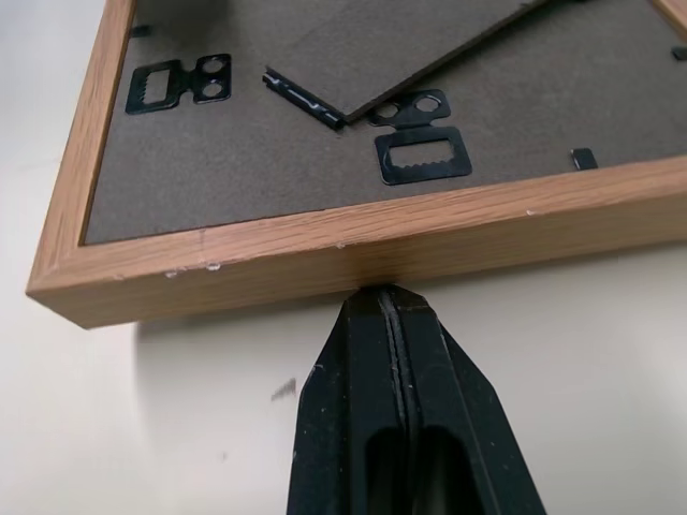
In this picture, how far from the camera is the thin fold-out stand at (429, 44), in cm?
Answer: About 11.3cm from the camera.
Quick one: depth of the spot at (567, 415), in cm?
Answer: 9.1cm or so.
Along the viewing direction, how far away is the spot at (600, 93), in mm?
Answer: I'd estimate 102mm.
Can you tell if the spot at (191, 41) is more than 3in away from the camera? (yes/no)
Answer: Yes.
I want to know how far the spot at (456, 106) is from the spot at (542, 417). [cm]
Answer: The distance is about 7.5cm.
